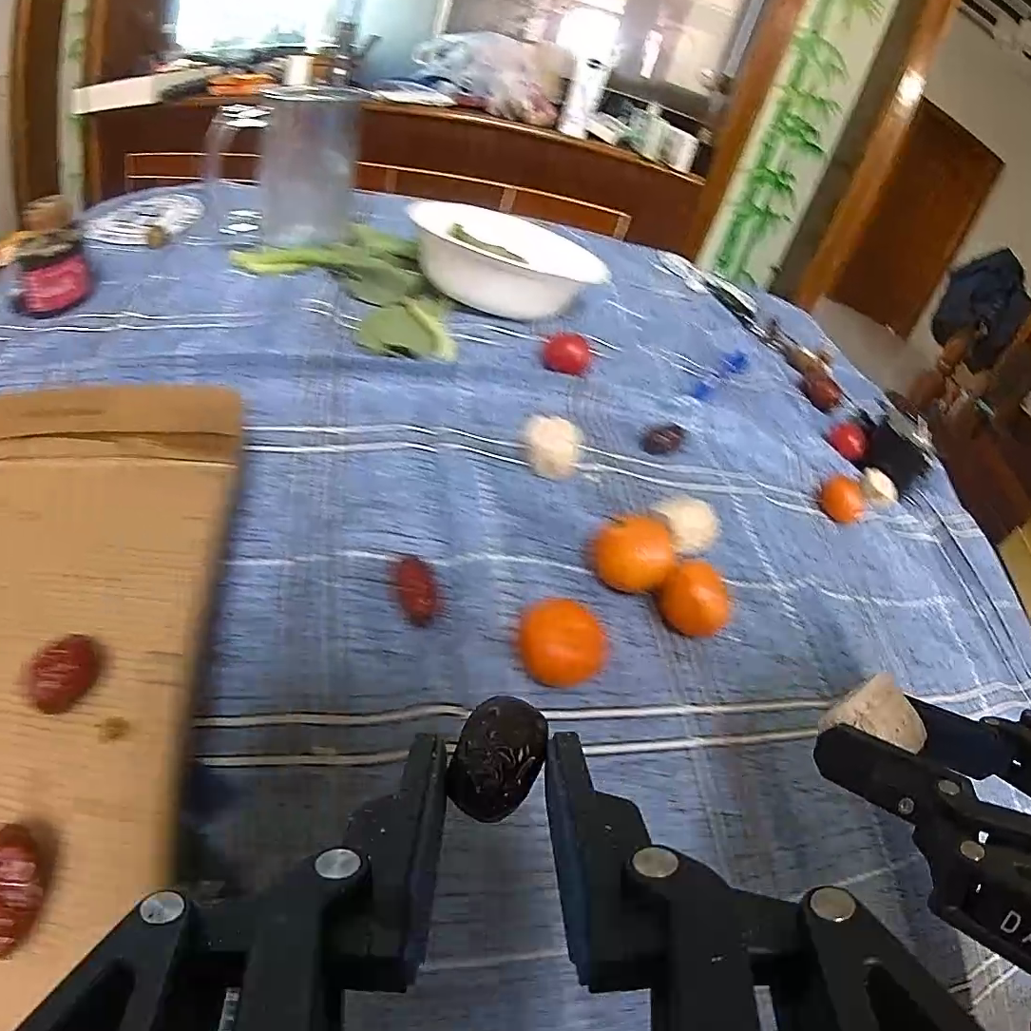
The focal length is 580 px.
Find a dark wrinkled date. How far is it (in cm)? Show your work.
Location: (411, 577)
Edge pixels: (405, 555), (426, 624)
Apparent size = sqrt((426 - 405)^2 + (624 - 555)^2) = 72 px
True size ≈ 2.8 cm
Depth = focal length * true size / apparent size = 580 * 2.8 / 72 = 22.6 cm
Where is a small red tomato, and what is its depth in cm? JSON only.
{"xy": [564, 353], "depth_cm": 34.8}
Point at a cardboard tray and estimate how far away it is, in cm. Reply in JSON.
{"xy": [10, 525], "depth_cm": 19.7}
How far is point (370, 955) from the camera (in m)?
0.06
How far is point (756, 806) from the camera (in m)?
0.21
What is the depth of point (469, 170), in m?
0.76
